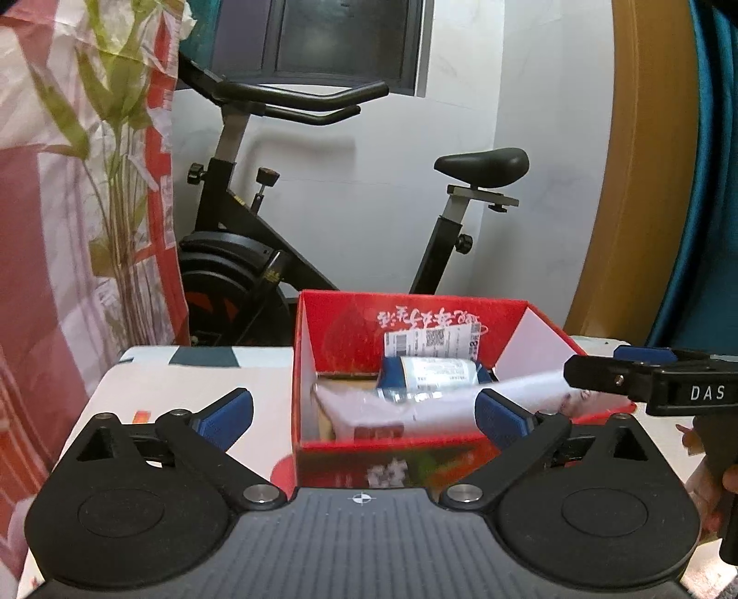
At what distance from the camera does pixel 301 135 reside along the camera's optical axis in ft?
3.138

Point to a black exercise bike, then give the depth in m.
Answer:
[258, 258], 0.801 m

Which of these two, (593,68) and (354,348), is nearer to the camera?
(354,348)

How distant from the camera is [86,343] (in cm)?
33.9

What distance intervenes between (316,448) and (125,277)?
44.4 centimetres

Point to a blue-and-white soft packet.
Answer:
(429, 373)

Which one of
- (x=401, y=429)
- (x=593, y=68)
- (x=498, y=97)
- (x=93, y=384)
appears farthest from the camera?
(x=498, y=97)

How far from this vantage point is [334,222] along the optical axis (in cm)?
109.3

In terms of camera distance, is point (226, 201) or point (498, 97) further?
point (498, 97)

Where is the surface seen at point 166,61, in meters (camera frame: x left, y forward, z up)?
(0.360, 0.429, 0.456)

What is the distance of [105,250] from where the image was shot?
0.380 meters

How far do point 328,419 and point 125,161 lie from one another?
48.5cm

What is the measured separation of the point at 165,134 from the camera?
0.518 m

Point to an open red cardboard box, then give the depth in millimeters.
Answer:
[351, 444], 200 millimeters

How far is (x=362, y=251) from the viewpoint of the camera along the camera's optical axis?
1147mm

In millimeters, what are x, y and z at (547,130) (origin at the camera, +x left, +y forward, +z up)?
(-504, 749, 492)

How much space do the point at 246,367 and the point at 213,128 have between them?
83.2 cm

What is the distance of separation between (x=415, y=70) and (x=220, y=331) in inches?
42.23

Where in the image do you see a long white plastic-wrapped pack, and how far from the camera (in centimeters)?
(415,414), 20.9 centimeters

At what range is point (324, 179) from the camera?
102.9 centimetres

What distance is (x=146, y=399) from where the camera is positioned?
36.4 cm
